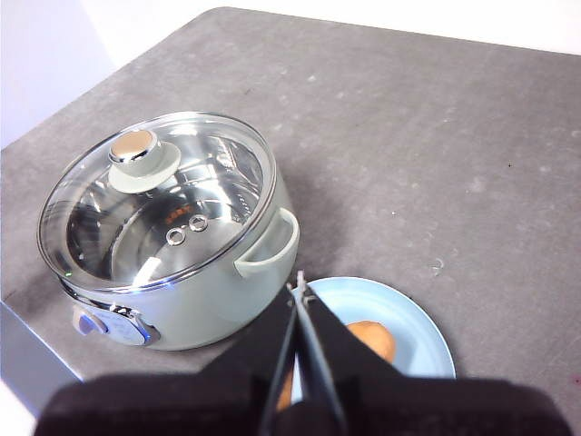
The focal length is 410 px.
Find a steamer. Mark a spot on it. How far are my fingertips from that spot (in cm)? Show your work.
Where the fingertips would meet: at (297, 295), depth ≈ 13.4 cm
Steamer: at (195, 291), depth ≈ 35.2 cm
Forward = object depth − fingertip depth = 35.2 − 13.4 = 21.8 cm
Right of the fingertips ≈ -8.8 cm
Down from the fingertips ≈ 3.8 cm
Total distance = √(forward² + right² + down²) = √(21.8² + (-8.8)² + 3.8²) = 23.8 cm
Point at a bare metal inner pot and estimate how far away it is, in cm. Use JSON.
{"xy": [137, 228], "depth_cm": 50.0}
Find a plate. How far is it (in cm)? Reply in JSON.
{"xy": [413, 328], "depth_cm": 40.6}
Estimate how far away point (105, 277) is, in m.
0.42
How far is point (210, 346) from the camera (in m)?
0.44
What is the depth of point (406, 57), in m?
0.74
